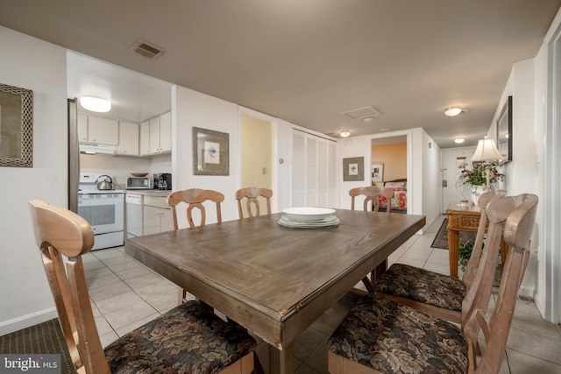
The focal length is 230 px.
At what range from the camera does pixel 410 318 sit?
950 mm

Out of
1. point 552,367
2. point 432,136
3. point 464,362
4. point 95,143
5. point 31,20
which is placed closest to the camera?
point 464,362

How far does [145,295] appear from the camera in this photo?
7.20 feet

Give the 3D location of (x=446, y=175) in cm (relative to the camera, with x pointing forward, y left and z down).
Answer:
(767, -551, -38)

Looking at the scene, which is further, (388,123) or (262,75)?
(388,123)

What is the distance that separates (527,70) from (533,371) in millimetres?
2447

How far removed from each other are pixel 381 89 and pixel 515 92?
4.01 feet

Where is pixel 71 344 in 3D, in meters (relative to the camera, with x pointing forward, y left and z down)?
(0.70, 0.63, 0.48)

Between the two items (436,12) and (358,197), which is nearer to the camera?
(436,12)

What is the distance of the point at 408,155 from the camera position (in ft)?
15.8

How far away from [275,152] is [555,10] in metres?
3.28

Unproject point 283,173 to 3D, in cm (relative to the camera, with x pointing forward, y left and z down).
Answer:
(432, -6, -25)

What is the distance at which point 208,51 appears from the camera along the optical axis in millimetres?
2029

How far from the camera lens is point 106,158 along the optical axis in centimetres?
432

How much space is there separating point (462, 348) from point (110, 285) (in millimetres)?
2906

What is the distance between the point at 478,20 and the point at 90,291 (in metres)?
4.01

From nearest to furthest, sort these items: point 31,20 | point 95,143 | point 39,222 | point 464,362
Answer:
1. point 39,222
2. point 464,362
3. point 31,20
4. point 95,143

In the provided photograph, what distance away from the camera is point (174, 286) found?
2402 millimetres

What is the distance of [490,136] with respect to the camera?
4.66 meters

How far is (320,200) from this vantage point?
5.42m

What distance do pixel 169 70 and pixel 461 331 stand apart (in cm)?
293

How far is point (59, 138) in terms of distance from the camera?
1.94 meters

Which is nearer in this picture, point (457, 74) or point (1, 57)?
point (1, 57)
